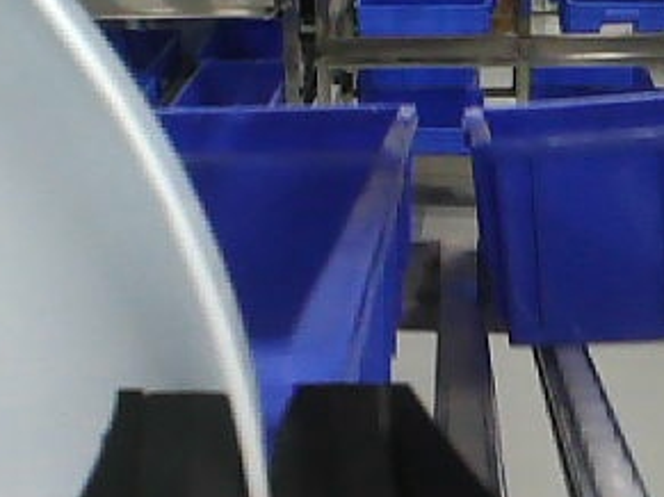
Q1. Based on this photo, what's the distance between the spot at x=135, y=395 and the spot at x=357, y=320 in cm? A rough figure will do. Reply in plain English.
A1. Between the spot at x=135, y=395 and the spot at x=357, y=320, the distance is 30 cm.

Q2. What's the depth to the spot at x=115, y=229 in cm? A rough figure will do. Reply in plain English.
A2. The range from the camera to the spot at x=115, y=229 is 13 cm.

Q3. Is the spot at x=135, y=395 less than 20 cm out from the lens?
A3. yes

